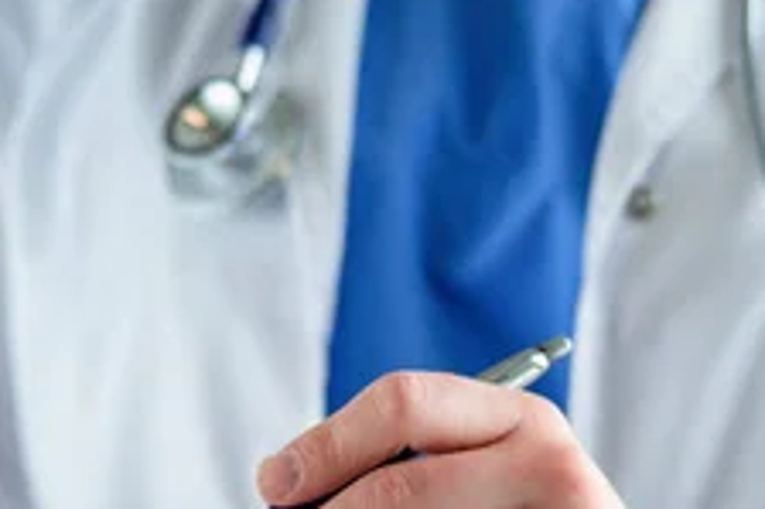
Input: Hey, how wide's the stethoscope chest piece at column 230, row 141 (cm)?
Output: 4 centimeters
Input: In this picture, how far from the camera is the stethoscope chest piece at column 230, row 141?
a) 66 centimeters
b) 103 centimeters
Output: b
